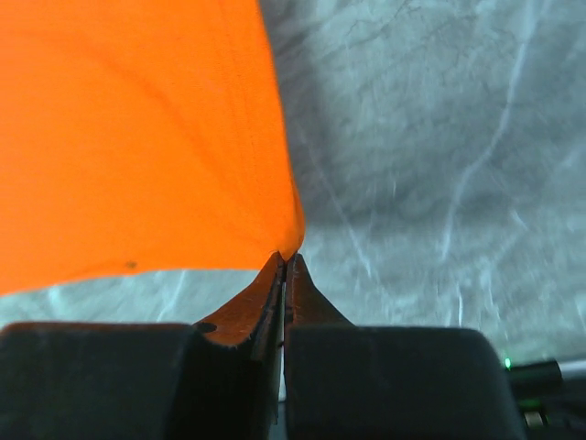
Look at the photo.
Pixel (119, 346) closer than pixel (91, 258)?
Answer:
yes
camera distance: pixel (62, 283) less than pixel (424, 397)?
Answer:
no
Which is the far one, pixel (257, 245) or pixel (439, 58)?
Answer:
Pixel (257, 245) is further away.
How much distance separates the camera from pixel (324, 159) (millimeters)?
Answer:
Pixel (324, 159) sits about 152 millimeters away.
